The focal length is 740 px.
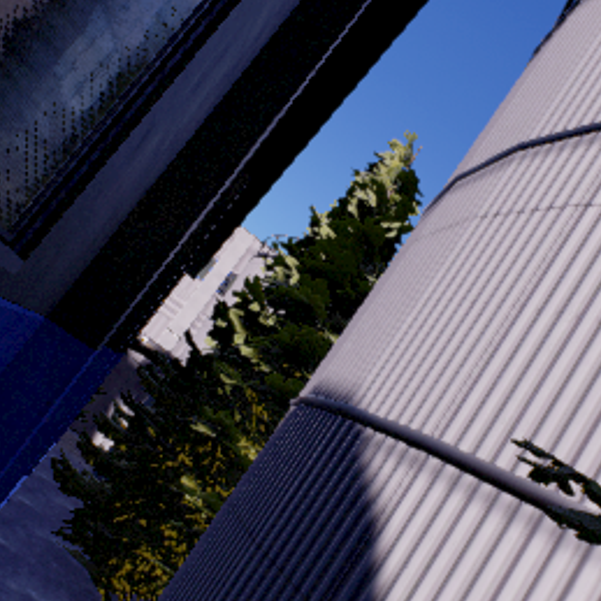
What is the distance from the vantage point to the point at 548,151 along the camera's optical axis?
6625mm

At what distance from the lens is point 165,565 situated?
58.8ft

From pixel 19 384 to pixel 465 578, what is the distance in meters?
4.17

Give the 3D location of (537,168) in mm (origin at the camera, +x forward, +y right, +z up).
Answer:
(6604, 2164, 1190)

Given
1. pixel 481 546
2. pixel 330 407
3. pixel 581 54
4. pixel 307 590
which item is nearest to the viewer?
pixel 481 546

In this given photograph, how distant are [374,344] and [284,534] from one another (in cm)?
202

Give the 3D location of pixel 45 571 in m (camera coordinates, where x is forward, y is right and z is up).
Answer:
(17.84, -5.92, -6.41)

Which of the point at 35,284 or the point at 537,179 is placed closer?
the point at 35,284

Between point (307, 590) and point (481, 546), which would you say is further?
point (307, 590)

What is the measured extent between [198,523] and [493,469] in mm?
15388

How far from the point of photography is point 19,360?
21.6 ft

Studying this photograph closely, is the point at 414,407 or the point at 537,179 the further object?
the point at 537,179

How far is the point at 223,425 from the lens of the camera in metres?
18.6

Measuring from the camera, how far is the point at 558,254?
5.45 metres

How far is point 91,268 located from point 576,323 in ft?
13.7

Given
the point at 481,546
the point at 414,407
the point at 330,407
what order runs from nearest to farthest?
the point at 481,546 → the point at 414,407 → the point at 330,407

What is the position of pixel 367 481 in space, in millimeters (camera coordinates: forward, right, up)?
(5526, 523, -1365)

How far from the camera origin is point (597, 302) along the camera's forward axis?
4.86 m

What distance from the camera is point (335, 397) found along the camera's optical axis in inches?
279

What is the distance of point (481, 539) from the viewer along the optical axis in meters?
4.37

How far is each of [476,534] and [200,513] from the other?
51.3ft

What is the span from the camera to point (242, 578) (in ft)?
20.1

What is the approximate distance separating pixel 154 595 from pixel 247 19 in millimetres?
17156
